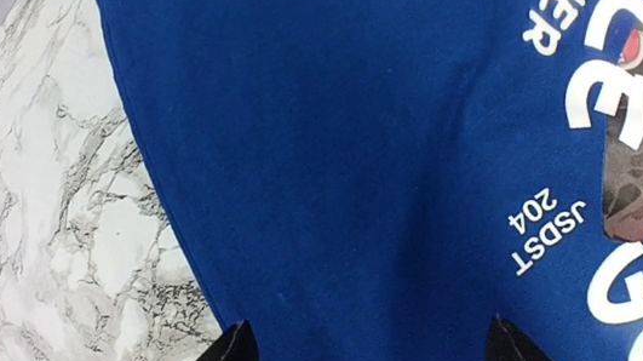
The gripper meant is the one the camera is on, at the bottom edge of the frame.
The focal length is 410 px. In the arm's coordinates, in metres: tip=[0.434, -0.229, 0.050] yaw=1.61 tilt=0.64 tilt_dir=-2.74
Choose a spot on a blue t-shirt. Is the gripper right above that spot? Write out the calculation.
Blue t-shirt: pixel (430, 73)
Spot straight below the gripper: (399, 308)
Offset right in the picture ≈ 0.012 m
Offset up in the picture ≈ 0.080 m
Picture right, in the arm's axes = (cos(yaw), sin(yaw)) = (cos(1.61), sin(1.61)) = (-0.039, 0.999)
Picture up, in the arm's axes = (-sin(yaw), cos(yaw)) = (-0.999, -0.039)
Move = offset right × picture right + offset up × picture up = 0.012 × (-0.039, 0.999) + 0.080 × (-0.999, -0.039) = (-0.080, 0.009) m
Target = tip + move = (0.434, -0.229) + (-0.080, 0.009) = (0.354, -0.220) m
Length of the move = √((-0.080)² + 0.009²) = 0.081 m
Lined up (within 0.02 m)? 0.081 ≥ 0.02, so no
